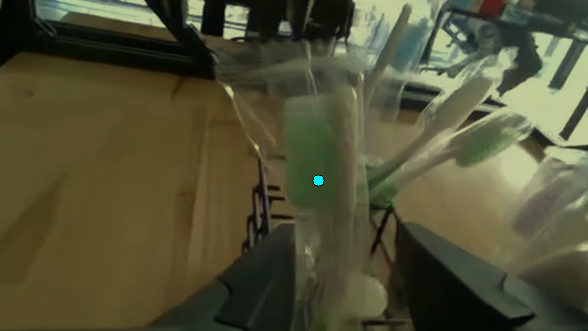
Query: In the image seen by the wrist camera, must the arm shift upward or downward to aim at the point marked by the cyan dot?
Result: up
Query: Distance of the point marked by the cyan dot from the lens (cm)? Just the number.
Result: 10.4
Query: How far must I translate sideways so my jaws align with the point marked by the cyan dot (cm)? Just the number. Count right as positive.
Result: -0.9
